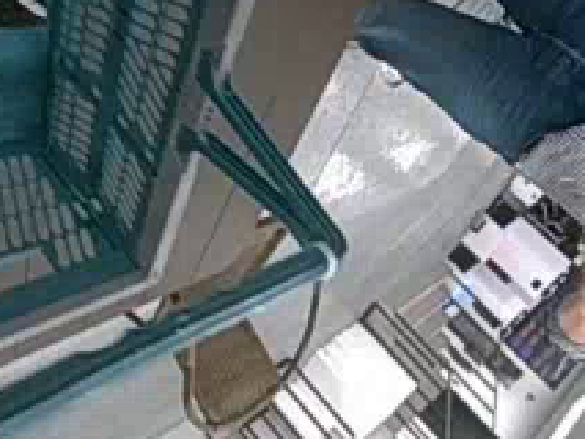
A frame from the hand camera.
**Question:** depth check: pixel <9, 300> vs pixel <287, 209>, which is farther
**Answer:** pixel <9, 300>

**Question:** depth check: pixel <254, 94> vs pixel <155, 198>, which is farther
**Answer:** pixel <254, 94>

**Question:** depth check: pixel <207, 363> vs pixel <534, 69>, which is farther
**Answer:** pixel <207, 363>

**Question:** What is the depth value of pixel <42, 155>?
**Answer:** 0.463 m

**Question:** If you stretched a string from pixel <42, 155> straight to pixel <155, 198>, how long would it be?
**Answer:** 0.136 m

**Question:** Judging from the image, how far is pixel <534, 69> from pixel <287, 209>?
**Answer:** 0.832 m

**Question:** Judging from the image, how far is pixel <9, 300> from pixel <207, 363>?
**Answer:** 1.559 m

